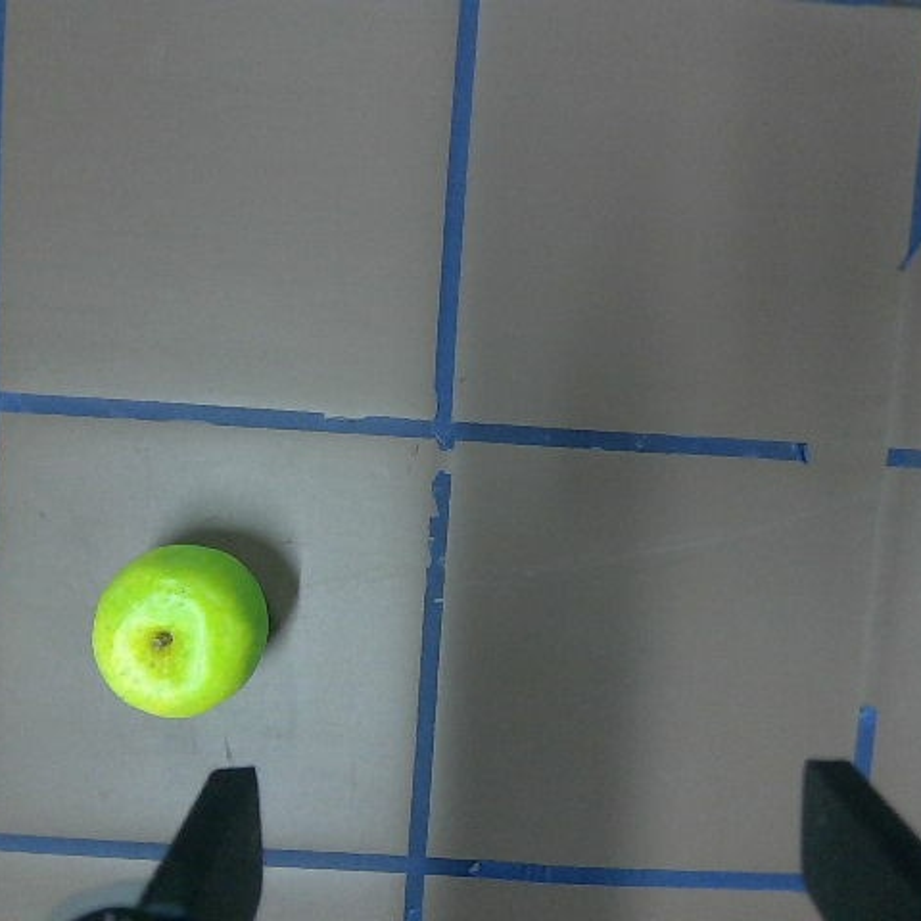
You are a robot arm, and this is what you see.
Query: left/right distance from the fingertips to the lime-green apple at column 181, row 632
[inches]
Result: Looks like 5.6 in to the left.
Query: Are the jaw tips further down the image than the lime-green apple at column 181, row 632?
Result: Yes.
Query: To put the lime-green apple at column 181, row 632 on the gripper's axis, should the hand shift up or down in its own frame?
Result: It's down in the gripper's frame.
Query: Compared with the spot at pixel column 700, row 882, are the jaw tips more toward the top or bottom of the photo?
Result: The jaw tips are closer to the top edge than the spot at pixel column 700, row 882.
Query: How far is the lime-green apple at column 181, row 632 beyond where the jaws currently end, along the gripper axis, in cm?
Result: I'd say 24.7 cm.
